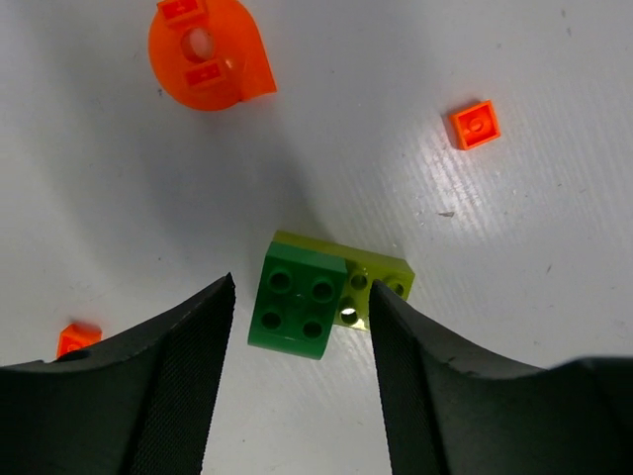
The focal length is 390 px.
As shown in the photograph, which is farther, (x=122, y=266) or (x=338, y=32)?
(x=122, y=266)

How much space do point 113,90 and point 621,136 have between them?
0.219m

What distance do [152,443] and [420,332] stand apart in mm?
63

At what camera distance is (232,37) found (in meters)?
0.150

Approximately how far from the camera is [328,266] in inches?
5.77

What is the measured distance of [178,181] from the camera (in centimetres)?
17.2

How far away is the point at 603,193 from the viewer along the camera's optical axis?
0.173 meters

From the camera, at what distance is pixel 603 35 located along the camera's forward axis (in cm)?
15.5

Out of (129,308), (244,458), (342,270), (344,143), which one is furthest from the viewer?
(244,458)

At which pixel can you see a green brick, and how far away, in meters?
[295,315], 0.148 meters

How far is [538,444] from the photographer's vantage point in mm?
42

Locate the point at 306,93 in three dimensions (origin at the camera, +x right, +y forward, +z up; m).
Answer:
(-0.004, 0.162, 0.061)

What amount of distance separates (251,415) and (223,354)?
91 millimetres

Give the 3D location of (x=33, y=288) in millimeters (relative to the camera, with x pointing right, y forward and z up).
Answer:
(-138, 187, -24)

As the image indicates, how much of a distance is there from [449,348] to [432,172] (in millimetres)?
106

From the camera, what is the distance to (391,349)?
10.5cm

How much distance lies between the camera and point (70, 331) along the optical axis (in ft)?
0.622

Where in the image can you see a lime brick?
(386, 278)

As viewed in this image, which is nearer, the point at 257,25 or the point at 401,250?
the point at 257,25
